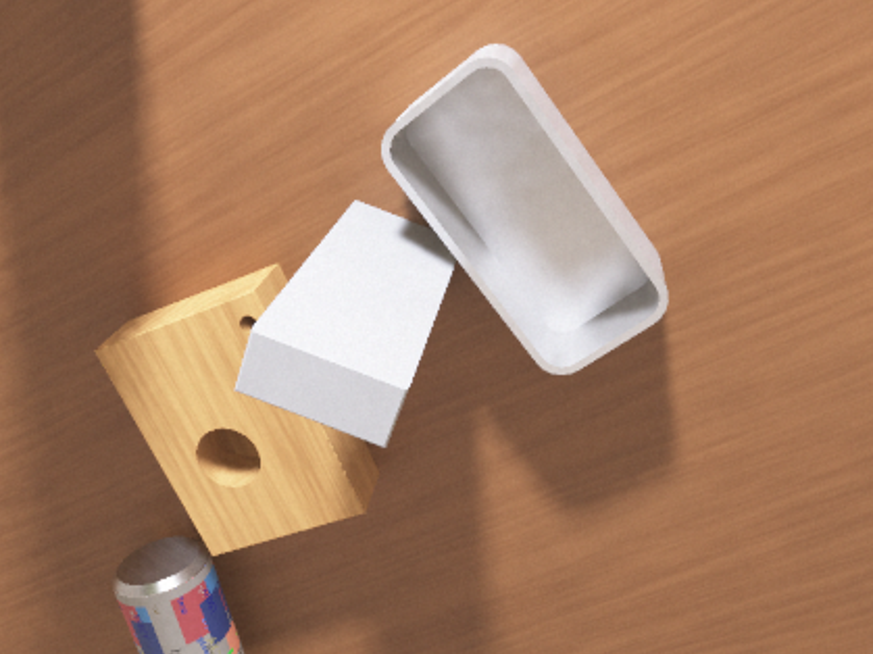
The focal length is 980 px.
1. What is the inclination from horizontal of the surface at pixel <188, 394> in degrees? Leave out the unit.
0
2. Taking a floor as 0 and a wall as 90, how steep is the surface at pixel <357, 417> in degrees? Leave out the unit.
0
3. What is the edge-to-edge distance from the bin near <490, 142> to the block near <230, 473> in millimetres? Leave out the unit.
82
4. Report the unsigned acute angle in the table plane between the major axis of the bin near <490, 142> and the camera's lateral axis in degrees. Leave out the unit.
52
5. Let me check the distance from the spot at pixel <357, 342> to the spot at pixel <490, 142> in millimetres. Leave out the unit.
146
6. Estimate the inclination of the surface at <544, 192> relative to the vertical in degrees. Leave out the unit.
90
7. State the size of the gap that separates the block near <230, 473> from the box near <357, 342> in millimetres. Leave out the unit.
32
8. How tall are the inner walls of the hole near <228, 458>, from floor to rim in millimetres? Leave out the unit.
31
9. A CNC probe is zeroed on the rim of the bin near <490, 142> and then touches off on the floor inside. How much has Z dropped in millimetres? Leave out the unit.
40
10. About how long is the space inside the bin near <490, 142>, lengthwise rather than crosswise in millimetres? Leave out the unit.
121
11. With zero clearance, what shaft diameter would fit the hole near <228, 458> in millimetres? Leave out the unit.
32
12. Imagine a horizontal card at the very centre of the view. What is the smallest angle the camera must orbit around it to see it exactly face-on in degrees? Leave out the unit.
23
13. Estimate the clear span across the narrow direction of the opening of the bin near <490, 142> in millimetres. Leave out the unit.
55
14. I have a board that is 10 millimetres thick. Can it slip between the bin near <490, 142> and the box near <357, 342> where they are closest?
no
